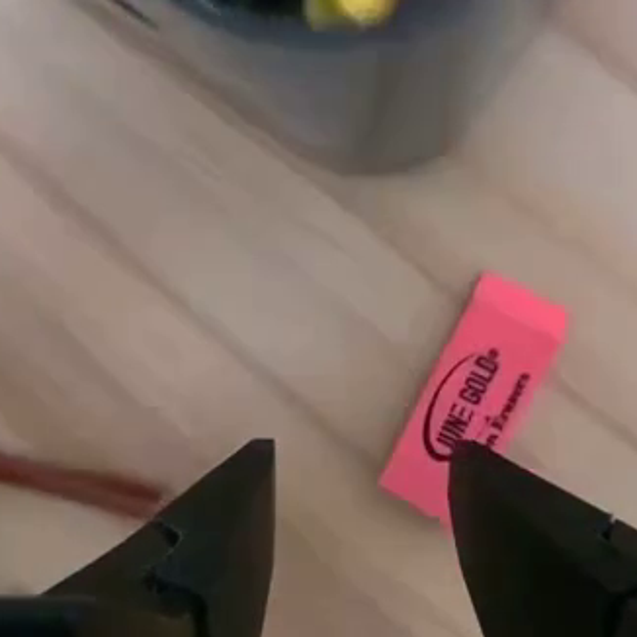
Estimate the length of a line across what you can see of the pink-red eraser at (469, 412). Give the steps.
True size ≈ 5.3 cm
Edges: (420, 511), (530, 291)
Size in pixels = √((530 − 420)² + (511 − 291)²) = 246 px
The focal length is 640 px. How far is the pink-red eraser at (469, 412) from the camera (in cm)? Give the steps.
Distance = focal length × true size ÷ size in pixels = 640 × 5.3 ÷ 246 = 13.8 cm
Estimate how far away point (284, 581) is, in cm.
14.6
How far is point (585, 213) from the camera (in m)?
0.137
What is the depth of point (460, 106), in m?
0.140
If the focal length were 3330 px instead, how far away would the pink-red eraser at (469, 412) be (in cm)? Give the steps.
Distance = focal length × true size ÷ size in pixels = 3330 × 5.3 ÷ 246 = 71.7 cm
